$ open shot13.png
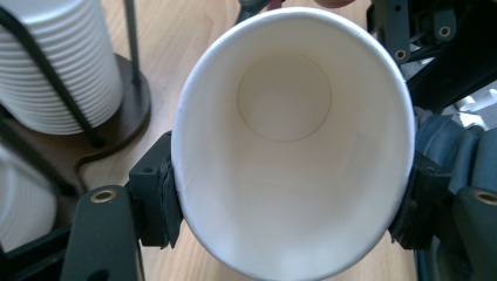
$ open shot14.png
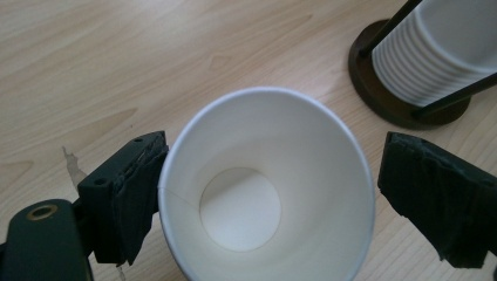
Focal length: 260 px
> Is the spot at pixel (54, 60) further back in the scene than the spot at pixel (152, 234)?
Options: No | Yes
Yes
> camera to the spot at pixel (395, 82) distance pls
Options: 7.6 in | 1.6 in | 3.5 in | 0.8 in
7.6 in
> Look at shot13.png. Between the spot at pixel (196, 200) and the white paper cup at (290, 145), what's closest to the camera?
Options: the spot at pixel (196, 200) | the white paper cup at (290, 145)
the spot at pixel (196, 200)
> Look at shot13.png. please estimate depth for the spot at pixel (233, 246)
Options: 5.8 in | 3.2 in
3.2 in
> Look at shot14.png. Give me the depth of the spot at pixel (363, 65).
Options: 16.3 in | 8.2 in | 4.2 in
8.2 in
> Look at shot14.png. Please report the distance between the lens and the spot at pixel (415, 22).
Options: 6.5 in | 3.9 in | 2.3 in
6.5 in
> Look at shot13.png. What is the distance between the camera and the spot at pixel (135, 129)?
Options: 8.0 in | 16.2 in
8.0 in
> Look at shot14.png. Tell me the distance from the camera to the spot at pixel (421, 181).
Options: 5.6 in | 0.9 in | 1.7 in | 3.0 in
3.0 in
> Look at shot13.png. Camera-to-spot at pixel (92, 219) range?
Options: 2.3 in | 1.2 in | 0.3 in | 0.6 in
2.3 in
